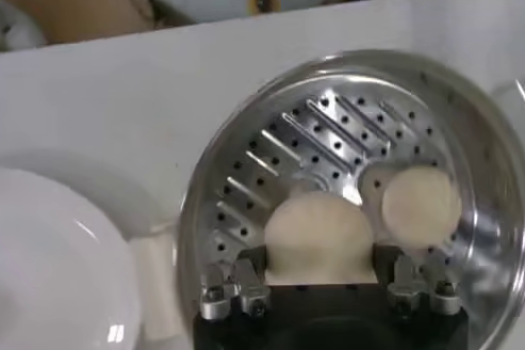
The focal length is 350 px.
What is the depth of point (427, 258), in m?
0.360
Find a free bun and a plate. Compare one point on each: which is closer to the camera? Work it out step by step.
Free bun: at (421, 206), depth ≈ 30.9 cm
Plate: at (31, 274), depth ≈ 41.0 cm
Compare the depths: 30.9 < 41.0
Closer: free bun
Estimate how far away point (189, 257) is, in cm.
25.6
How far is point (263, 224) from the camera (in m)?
0.321
